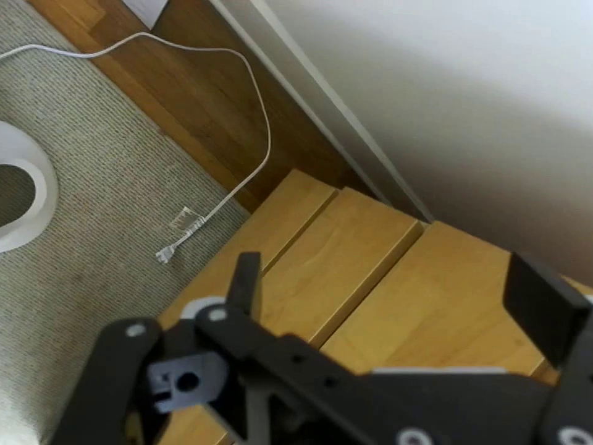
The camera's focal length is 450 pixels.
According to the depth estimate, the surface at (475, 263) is 0.432 m from the camera.
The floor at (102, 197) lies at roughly 0.925 m from the camera.
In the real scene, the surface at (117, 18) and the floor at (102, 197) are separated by 0.346 m, point to point.
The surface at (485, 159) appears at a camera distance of 0.614 m.
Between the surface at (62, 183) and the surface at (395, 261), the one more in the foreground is the surface at (395, 261).
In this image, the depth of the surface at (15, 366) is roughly 0.946 m.
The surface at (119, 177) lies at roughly 0.927 m from the camera.
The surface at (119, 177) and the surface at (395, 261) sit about 0.635 m from each other.
